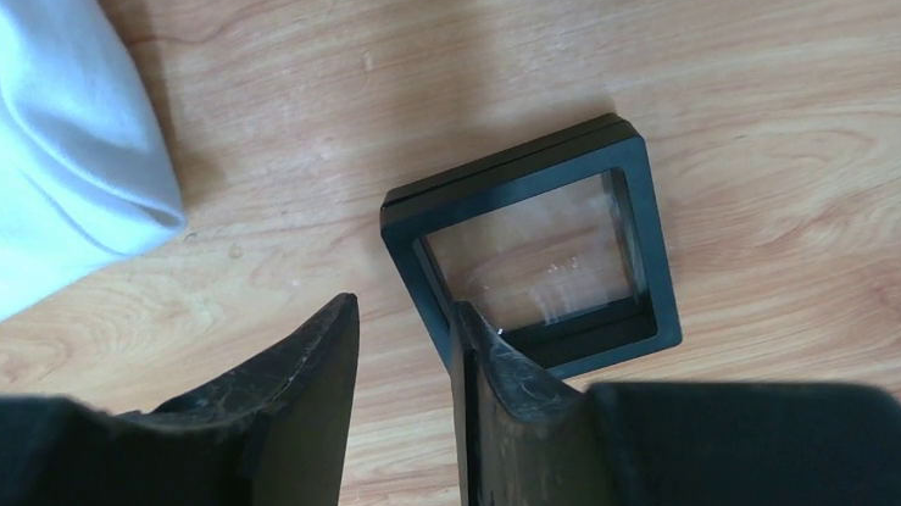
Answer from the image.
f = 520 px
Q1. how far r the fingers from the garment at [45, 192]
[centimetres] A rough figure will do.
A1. 10 cm

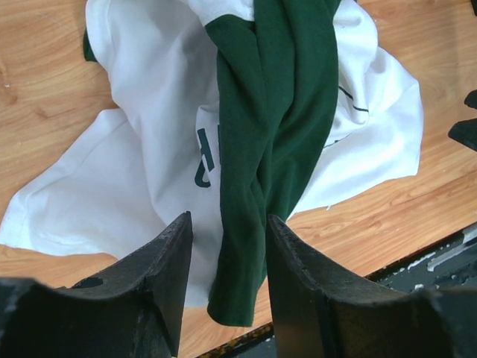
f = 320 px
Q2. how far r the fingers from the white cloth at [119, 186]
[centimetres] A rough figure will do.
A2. 12 cm

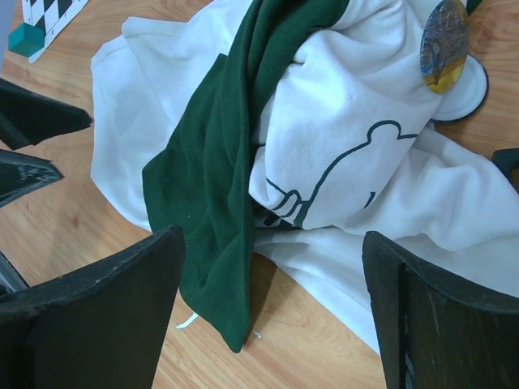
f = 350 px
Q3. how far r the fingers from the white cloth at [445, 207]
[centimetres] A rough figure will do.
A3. 8 cm

